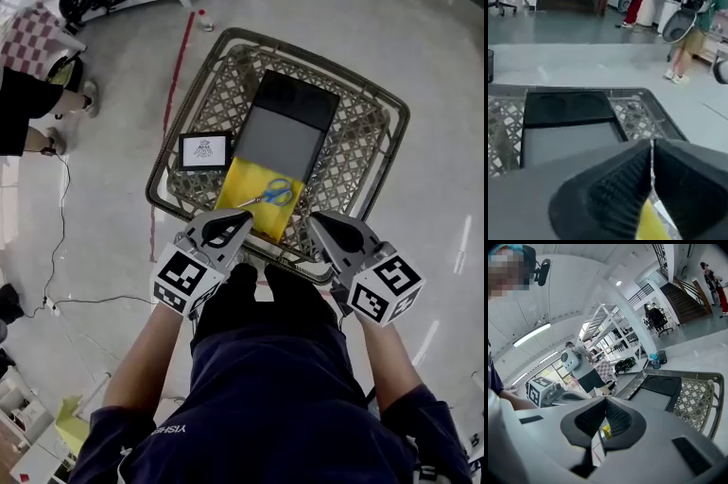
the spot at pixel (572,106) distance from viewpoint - 439 mm.
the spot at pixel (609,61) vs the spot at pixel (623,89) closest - The spot at pixel (623,89).
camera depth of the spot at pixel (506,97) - 537 mm.
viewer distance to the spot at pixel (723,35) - 2235 mm.
